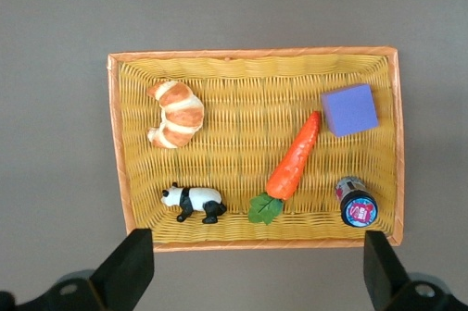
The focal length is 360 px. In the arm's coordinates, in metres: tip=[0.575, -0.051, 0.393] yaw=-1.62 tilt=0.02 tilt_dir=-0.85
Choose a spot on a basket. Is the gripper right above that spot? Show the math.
Basket: at (258, 95)
Spot straight below the gripper: (271, 137)
Error right in the picture ≈ -0.019 m
Error up in the picture ≈ 0.064 m
Picture right, in the arm's axes = (cos(yaw), sin(yaw)) = (cos(-1.62), sin(-1.62)) = (-0.049, -0.999)
Picture up, in the arm's axes = (-sin(yaw), cos(yaw)) = (0.999, -0.049)
Move = error right × picture right + error up × picture up = -0.019 × (-0.049, -0.999) + 0.064 × (0.999, -0.049) = (0.065, 0.016) m
Goal = tip + move = (0.575, -0.051) + (0.065, 0.016) = (0.640, -0.035) m
Length of the move = √(0.065² + 0.016²) = 0.067 m
Lined up (within 0.02 m)? 0.067 ≥ 0.02, so no
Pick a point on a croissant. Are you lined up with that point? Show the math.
Croissant: at (182, 107)
Spot straight below the gripper: (271, 137)
Error right in the picture ≈ -0.123 m
Error up in the picture ≈ 0.050 m
Picture right, in the arm's axes = (cos(yaw), sin(yaw)) = (cos(-1.62), sin(-1.62)) = (-0.049, -0.999)
Picture up, in the arm's axes = (-sin(yaw), cos(yaw)) = (0.999, -0.049)
Move = error right × picture right + error up × picture up = -0.123 × (-0.049, -0.999) + 0.050 × (0.999, -0.049) = (0.056, 0.120) m
Goal = tip + move = (0.575, -0.051) + (0.056, 0.120) = (0.631, 0.069) m
Length of the move = √(0.056² + 0.120²) = 0.132 m
Lined up (within 0.02 m)? 0.132 ≥ 0.02, so no
